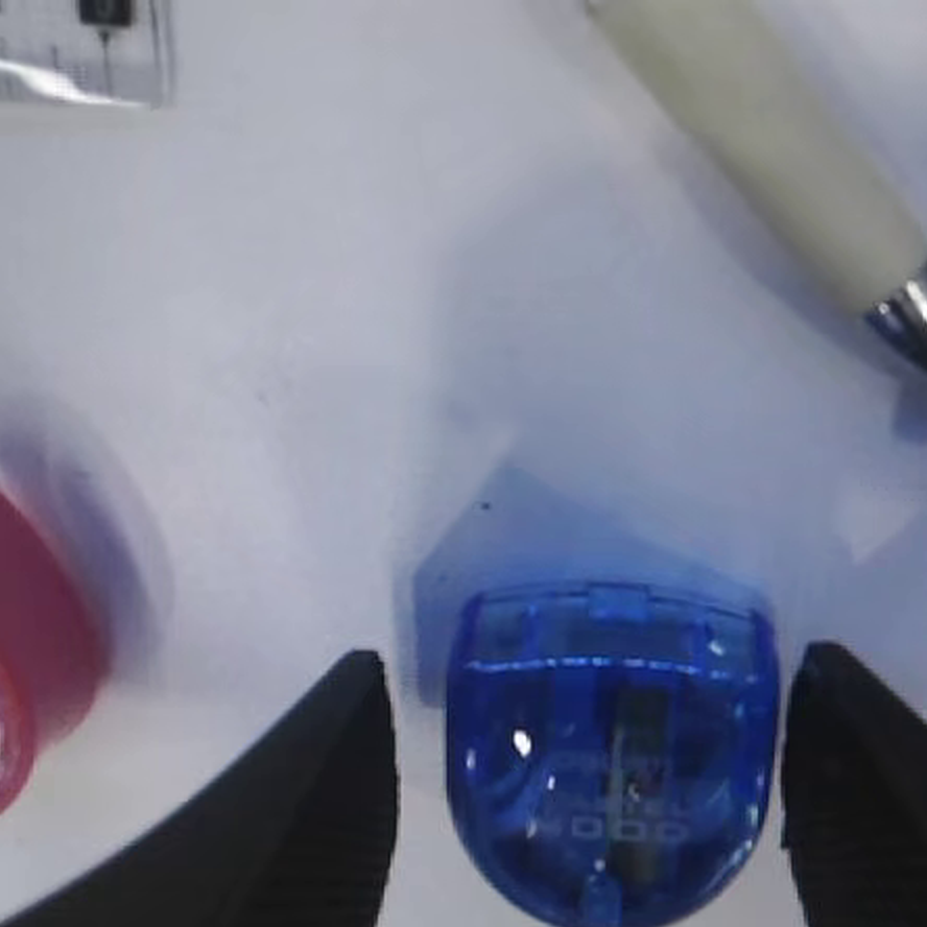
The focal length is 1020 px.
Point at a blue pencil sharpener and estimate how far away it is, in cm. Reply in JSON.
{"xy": [614, 708], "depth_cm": 10.8}
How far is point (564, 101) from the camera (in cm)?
10.4
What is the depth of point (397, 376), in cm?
11.6
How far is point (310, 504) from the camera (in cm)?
12.3
